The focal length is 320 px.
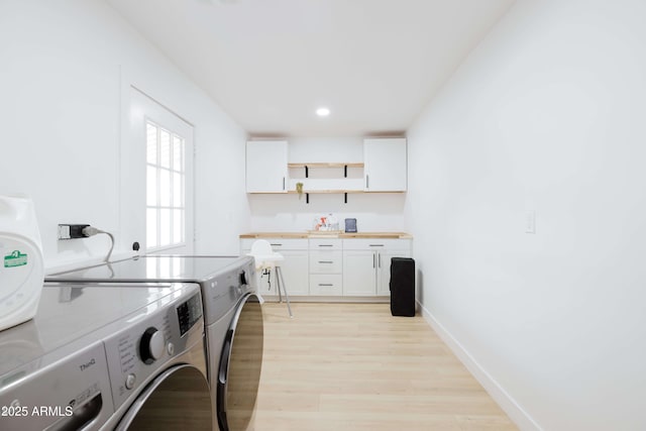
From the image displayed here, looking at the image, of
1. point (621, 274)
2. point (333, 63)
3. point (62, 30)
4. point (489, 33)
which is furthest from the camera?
point (333, 63)

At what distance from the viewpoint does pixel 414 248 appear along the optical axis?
3.99m

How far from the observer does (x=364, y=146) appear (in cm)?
439

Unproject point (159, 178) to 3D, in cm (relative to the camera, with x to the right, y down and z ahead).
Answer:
(-119, -27, 230)

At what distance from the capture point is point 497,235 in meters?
1.96

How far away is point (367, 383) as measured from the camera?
2.14 metres

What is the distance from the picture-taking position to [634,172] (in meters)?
1.08

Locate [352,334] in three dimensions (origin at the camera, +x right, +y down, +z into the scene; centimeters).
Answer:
(28, 113, 300)

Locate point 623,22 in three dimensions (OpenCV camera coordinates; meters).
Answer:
(1.07, -0.68, 1.12)

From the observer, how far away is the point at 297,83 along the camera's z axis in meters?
2.80

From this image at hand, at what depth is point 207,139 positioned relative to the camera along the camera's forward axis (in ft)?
10.1

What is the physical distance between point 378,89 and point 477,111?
3.39 ft

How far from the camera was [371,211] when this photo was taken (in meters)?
4.72

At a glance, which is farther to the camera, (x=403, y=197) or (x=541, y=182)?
(x=403, y=197)

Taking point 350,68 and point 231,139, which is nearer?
point 350,68

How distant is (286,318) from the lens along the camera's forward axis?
11.3ft

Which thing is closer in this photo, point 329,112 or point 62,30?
point 62,30

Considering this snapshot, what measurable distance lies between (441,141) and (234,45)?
77.8 inches

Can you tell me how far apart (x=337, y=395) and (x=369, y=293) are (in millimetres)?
2097

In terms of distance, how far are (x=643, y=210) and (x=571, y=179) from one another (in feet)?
1.12

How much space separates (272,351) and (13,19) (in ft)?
8.13

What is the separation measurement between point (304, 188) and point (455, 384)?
3.24 meters

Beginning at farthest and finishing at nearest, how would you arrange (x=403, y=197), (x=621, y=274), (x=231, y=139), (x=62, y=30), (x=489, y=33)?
(x=403, y=197), (x=231, y=139), (x=489, y=33), (x=62, y=30), (x=621, y=274)
